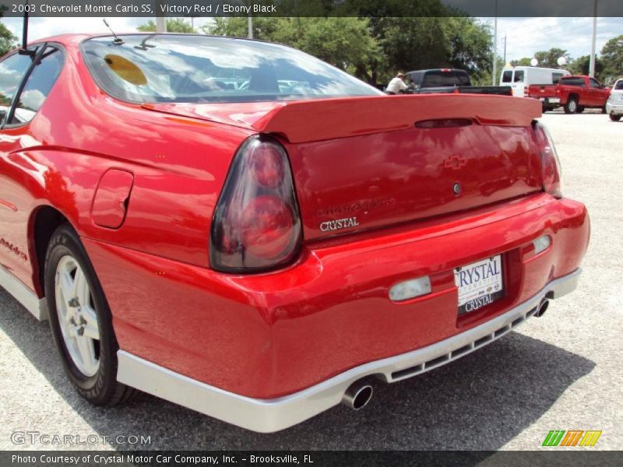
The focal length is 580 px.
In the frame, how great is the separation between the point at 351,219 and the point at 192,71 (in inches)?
47.9

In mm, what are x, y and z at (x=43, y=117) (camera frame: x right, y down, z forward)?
(-1217, -525, 2631)

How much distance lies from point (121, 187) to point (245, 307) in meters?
0.68

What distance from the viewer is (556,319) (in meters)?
3.33

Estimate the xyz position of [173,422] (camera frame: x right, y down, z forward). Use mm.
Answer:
(-561, 766, 2352)

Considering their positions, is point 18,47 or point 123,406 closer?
point 123,406

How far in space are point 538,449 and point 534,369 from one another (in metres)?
0.66

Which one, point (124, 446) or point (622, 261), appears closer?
point (124, 446)

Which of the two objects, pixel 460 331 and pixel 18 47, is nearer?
pixel 460 331

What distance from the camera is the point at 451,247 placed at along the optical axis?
201 centimetres

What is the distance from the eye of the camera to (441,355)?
2.03m

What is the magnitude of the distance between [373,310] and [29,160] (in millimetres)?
1727

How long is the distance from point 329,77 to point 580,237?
58.6 inches

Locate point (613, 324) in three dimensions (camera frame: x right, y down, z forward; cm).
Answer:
(168, 50, 322)

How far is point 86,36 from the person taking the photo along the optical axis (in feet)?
9.30

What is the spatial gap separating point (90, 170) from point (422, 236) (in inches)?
48.3

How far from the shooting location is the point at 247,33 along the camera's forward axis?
45.0m

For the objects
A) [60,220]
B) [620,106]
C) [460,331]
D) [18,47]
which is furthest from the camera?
[620,106]

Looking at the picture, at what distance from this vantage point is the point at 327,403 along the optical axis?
178cm

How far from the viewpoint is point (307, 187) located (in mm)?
1806

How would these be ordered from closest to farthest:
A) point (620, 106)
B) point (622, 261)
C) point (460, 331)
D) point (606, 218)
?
1. point (460, 331)
2. point (622, 261)
3. point (606, 218)
4. point (620, 106)

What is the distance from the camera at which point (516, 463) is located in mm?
2064

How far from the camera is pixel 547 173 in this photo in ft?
8.64
